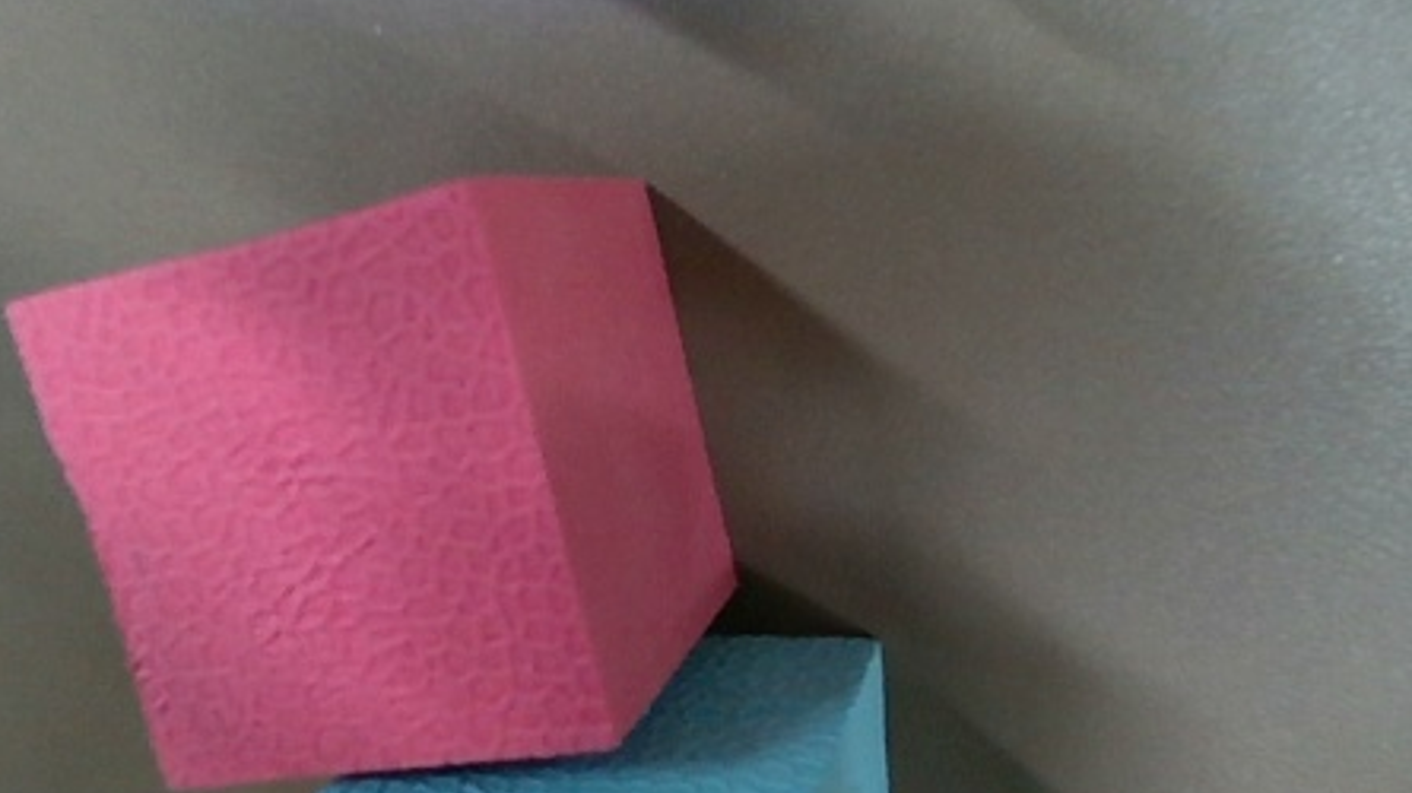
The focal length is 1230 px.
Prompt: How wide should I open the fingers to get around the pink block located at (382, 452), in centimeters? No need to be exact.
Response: 8 cm

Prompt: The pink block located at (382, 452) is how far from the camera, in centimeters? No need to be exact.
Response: 13 cm

